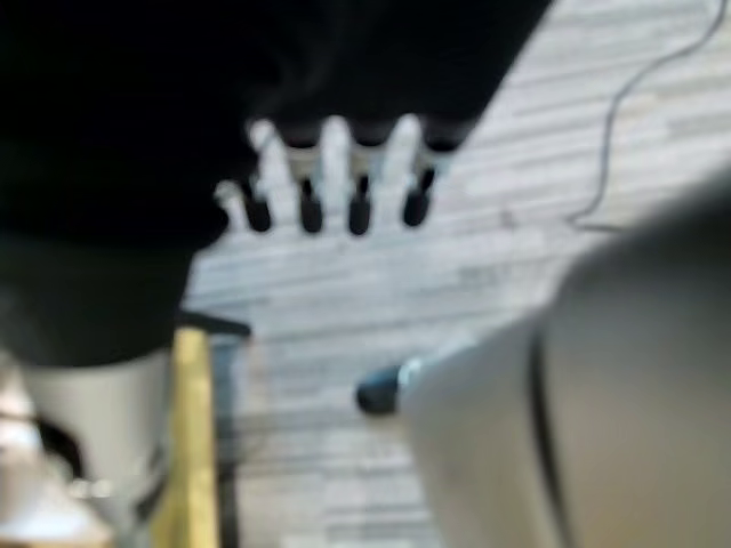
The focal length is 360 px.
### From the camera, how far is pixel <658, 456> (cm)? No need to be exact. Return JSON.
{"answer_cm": 6}

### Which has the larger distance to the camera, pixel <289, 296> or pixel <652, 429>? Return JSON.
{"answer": "pixel <289, 296>"}

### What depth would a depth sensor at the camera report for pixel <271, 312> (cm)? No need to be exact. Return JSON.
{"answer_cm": 65}

